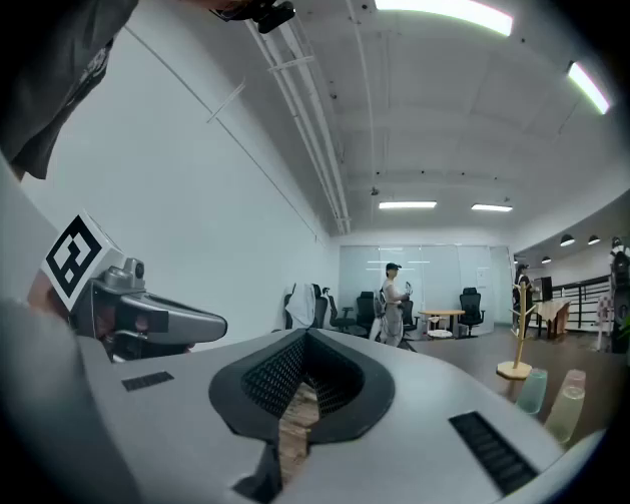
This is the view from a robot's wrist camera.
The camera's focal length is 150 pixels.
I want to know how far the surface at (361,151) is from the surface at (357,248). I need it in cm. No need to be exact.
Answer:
Approximately 239 centimeters.
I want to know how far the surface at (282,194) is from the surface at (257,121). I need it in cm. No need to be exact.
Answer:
Approximately 89 centimeters.
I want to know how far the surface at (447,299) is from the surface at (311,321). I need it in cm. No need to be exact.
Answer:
Approximately 354 centimeters.
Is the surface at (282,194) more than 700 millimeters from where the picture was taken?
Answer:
Yep.
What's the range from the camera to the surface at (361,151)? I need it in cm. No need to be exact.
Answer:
Approximately 264 centimeters.
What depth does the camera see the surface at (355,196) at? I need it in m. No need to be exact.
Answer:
Approximately 3.91 meters.
